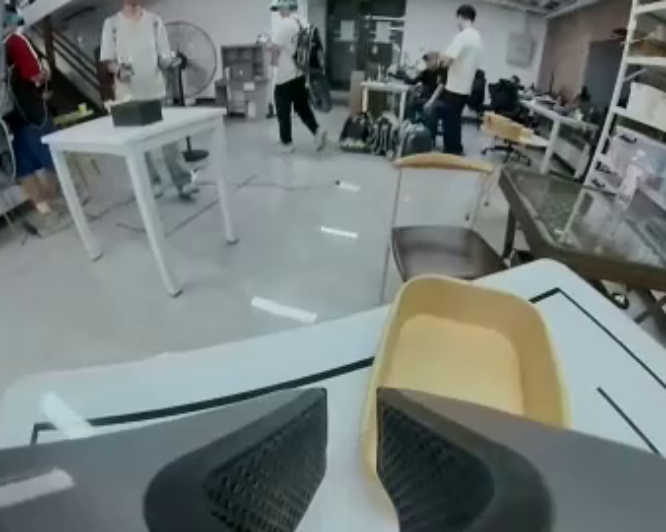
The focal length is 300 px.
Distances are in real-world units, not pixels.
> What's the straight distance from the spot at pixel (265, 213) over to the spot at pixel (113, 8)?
about 20.0 ft
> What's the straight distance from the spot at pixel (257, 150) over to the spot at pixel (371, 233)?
about 6.9 ft
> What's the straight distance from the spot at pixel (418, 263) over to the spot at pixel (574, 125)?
about 12.0 ft
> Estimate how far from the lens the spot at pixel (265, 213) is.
about 7.0 ft
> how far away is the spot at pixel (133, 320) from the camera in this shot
about 4.3 ft
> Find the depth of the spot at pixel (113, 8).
about 12.4 ft
